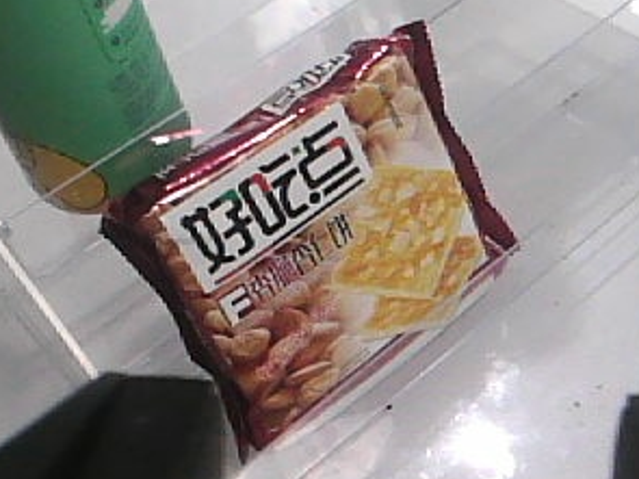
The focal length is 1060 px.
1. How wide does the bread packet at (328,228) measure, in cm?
13.6cm
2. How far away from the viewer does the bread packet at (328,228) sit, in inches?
16.0in
